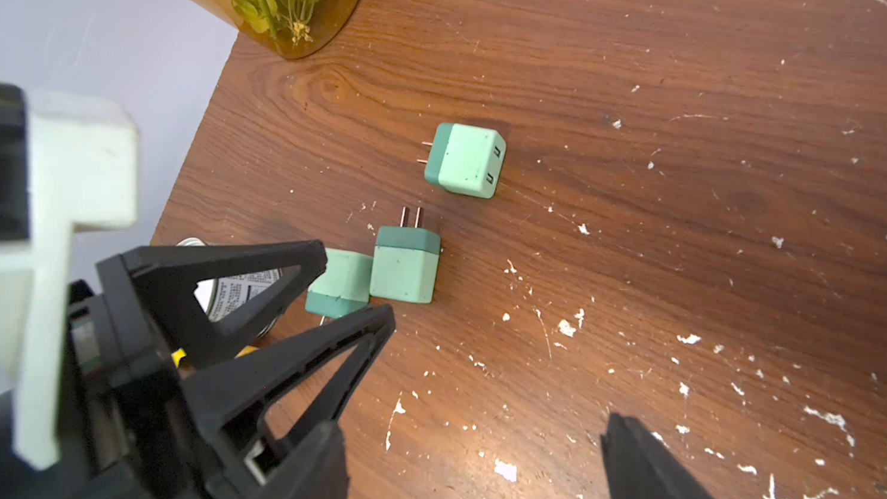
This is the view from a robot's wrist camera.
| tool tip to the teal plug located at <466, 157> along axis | 8.2 inches |
